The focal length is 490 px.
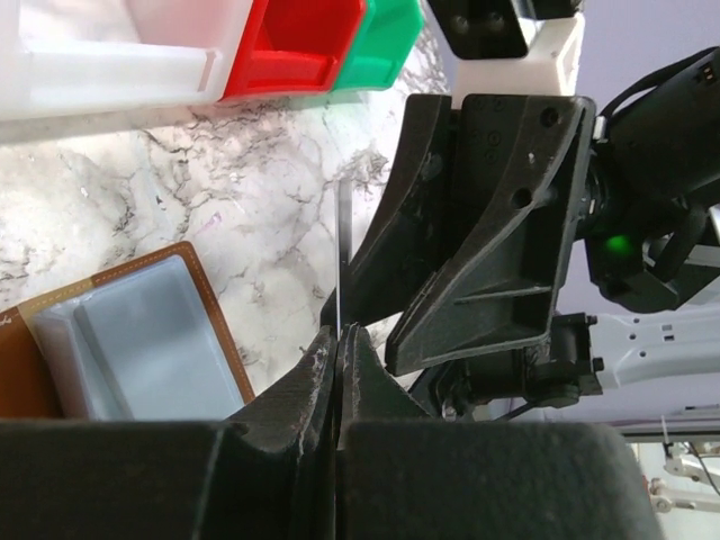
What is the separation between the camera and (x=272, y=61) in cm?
28.7

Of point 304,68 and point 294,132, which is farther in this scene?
point 294,132

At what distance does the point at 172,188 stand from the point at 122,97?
0.195 ft

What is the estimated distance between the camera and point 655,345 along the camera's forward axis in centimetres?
43.6

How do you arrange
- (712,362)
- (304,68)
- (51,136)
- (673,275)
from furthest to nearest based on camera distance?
(712,362) > (304,68) > (673,275) > (51,136)

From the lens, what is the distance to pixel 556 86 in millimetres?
197

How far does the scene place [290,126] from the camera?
36.8cm

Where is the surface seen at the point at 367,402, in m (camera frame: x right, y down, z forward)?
(0.001, 0.023, 0.086)

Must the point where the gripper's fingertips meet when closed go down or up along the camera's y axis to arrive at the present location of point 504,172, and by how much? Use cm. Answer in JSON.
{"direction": "up", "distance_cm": 5.9}

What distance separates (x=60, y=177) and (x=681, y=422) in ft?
2.822

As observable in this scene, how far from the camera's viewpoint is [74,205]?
0.709 ft

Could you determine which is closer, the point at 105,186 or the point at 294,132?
the point at 105,186

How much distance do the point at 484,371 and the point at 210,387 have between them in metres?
0.359

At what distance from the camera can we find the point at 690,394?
72.2 centimetres

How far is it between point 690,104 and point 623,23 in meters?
0.531

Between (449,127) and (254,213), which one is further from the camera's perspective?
(254,213)

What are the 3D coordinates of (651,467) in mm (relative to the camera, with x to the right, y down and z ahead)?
(775, 524, 1263)

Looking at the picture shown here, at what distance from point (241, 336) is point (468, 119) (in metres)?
0.173

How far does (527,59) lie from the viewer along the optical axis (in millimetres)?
201

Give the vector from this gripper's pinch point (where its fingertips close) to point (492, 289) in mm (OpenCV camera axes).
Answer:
(58, -13, 46)

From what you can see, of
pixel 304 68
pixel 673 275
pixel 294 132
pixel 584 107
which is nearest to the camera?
pixel 584 107

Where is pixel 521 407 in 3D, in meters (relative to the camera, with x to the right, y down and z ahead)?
(0.180, 0.154, 0.538)

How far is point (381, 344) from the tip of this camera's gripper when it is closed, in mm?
271

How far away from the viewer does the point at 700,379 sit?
0.712 m

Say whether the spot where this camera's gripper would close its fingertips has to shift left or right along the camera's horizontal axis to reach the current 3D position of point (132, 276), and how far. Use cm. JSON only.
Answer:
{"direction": "left", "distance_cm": 10.1}

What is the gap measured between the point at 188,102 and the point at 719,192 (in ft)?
0.928

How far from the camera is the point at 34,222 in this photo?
0.200 metres
